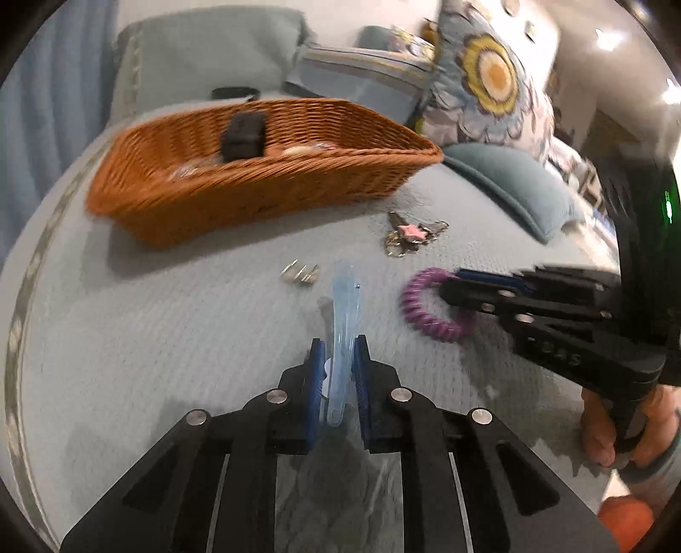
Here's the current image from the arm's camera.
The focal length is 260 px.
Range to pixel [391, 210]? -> Approximately 23.6 centimeters
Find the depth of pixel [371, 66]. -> Approximately 52.4 centimeters
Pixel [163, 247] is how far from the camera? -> Approximately 15.6 centimeters
